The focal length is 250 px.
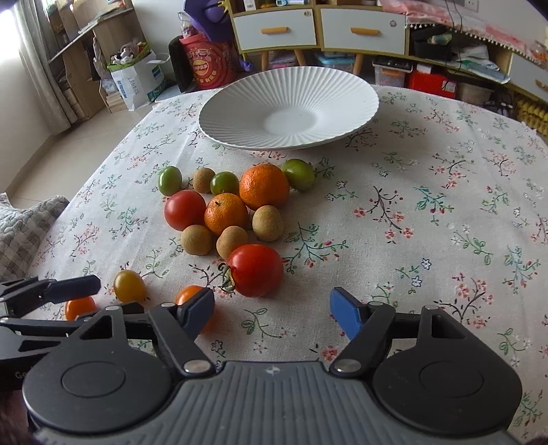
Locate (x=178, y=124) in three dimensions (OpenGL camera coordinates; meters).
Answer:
(-0.146, 0.169, -0.356)

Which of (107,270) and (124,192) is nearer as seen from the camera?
(107,270)

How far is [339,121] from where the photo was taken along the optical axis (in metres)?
0.250

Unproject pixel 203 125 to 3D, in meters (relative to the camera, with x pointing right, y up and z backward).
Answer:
(-0.073, 0.115, -0.251)

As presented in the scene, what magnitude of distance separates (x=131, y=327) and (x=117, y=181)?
0.296 meters

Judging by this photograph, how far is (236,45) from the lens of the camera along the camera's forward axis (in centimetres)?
112.9

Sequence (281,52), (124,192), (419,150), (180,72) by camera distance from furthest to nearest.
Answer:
1. (180,72)
2. (281,52)
3. (124,192)
4. (419,150)

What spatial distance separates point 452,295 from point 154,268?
0.245 m

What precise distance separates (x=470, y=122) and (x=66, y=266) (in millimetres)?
569

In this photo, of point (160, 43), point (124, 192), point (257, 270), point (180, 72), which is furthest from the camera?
point (160, 43)

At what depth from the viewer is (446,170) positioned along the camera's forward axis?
213 millimetres

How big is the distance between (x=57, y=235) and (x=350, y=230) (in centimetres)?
37.6

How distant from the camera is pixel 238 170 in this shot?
25.7 cm

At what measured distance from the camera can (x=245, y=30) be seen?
2.849ft

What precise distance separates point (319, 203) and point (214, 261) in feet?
0.328

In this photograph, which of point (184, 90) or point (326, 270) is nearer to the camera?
point (326, 270)

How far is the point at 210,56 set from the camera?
1.053m

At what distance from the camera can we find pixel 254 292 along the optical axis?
16.4cm

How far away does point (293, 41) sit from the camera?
882mm

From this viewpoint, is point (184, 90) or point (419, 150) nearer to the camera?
point (419, 150)

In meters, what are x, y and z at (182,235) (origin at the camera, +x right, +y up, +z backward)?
(-0.072, -0.002, -0.198)

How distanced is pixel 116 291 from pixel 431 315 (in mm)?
212

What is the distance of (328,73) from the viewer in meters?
0.293
